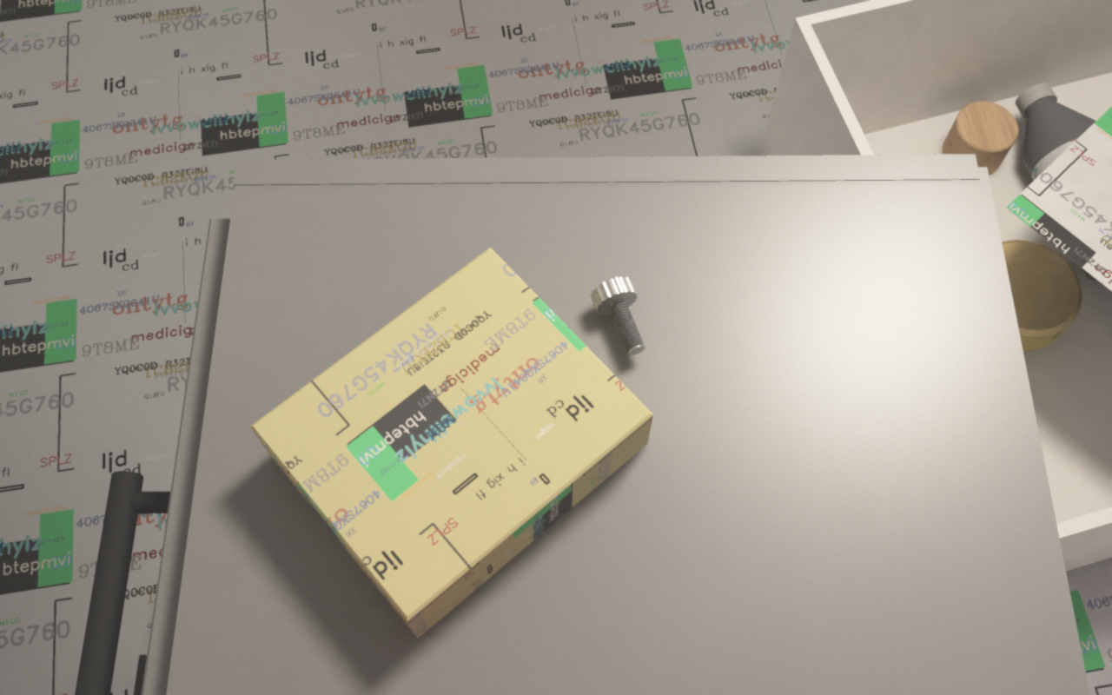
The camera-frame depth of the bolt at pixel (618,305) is 366mm.
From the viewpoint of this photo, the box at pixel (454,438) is 329mm away.
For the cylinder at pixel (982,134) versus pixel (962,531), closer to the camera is pixel (962,531).
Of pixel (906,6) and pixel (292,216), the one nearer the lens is pixel (292,216).
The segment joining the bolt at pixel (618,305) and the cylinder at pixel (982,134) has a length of 666mm.
